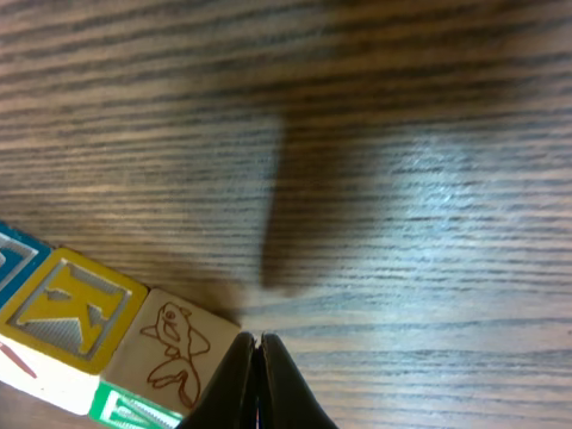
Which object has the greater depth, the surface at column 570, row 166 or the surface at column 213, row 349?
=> the surface at column 213, row 349
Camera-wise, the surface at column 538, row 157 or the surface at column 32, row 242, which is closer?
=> the surface at column 538, row 157
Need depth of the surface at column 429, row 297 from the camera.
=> 94mm
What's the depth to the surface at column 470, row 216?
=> 79mm
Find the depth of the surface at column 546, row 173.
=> 71mm
